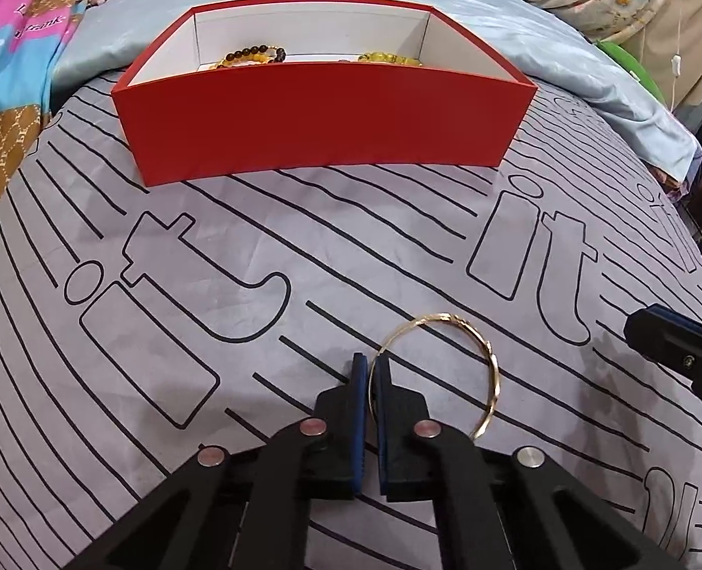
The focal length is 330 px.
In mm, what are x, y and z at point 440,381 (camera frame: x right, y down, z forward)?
(36, 39, 128)

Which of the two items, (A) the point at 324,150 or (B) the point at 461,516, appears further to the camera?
(A) the point at 324,150

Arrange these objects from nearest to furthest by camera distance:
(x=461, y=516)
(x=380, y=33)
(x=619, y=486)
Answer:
(x=461, y=516), (x=619, y=486), (x=380, y=33)

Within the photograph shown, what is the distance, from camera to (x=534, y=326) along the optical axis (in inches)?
5.64

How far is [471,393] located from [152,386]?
0.131m

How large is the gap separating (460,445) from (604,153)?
332 mm

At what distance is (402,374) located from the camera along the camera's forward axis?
128 millimetres

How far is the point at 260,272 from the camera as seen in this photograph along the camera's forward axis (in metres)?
0.143

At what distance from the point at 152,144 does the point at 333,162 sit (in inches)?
4.01

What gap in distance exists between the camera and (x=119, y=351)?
11.6 centimetres

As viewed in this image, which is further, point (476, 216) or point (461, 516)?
point (476, 216)

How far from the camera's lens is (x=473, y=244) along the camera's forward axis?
162 mm

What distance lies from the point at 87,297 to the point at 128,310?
0.028 metres

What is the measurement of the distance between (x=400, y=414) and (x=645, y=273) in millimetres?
218

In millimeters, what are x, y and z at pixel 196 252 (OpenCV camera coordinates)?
(-73, -15, 144)

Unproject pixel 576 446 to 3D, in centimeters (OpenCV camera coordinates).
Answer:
(10.3, 7.7, 11.5)

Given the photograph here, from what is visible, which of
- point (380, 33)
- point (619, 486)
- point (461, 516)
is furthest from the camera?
point (380, 33)

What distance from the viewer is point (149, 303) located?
0.129 metres

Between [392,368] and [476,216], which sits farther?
[476,216]

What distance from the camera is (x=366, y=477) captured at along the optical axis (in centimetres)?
10.7

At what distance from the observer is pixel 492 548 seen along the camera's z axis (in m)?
0.041

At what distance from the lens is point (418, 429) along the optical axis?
7.8cm

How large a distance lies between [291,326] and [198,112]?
0.360 ft
